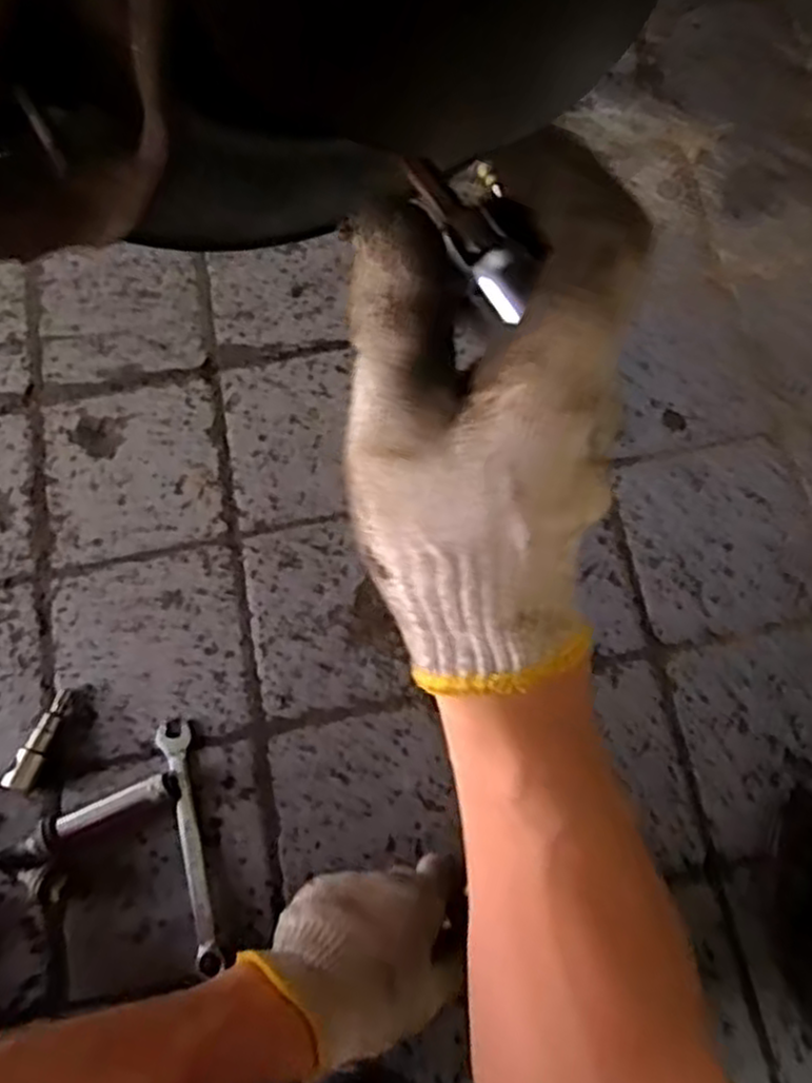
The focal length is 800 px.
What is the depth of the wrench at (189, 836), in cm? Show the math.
Edge pixels: (171, 717), (206, 977)
Physical size across the line of sight ~ 19.0 cm
Size in the image = sqrt((206 - 171)**2 + (977 - 717)**2) = 262 px
Distance = focal length * physical size / size in the image = 800 * 19.0 / 262 = 58.0 cm
